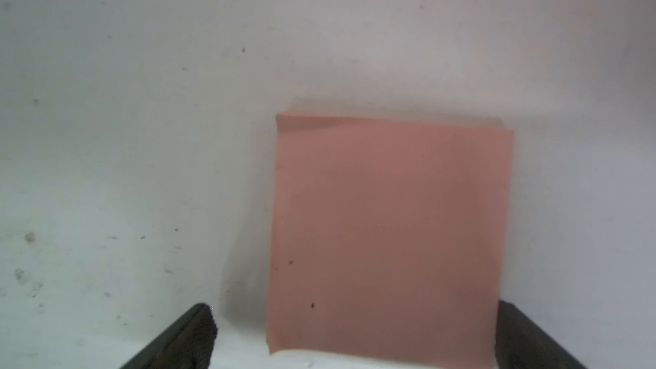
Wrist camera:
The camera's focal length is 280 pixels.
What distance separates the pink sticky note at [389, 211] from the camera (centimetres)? about 9.3 centimetres
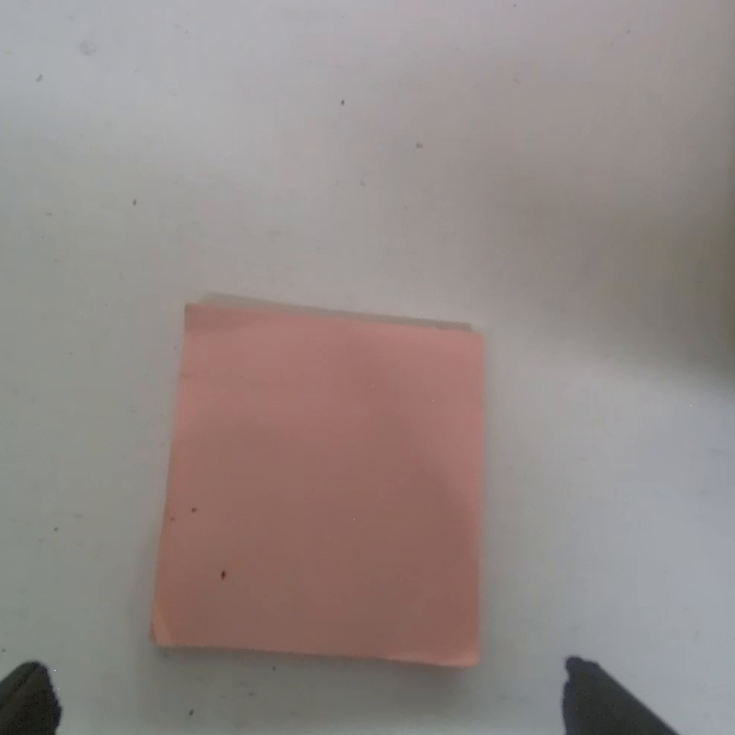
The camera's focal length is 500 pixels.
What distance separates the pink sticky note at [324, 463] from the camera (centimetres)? about 12.3 centimetres
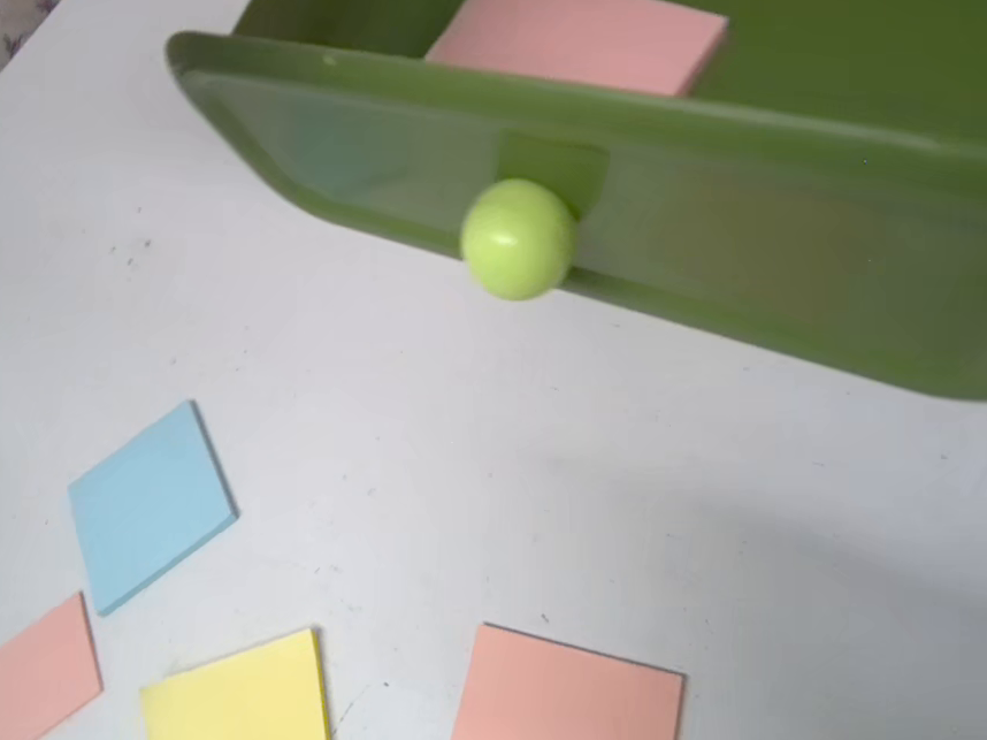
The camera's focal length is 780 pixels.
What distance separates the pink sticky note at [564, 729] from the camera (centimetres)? about 27.6 centimetres
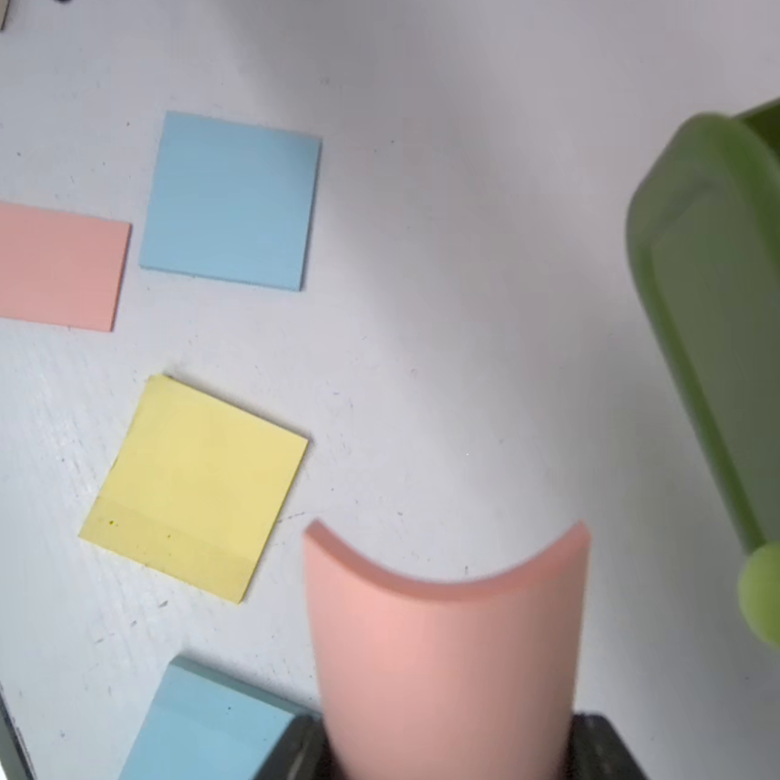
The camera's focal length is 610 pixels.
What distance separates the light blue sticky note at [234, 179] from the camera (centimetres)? about 30.8 centimetres
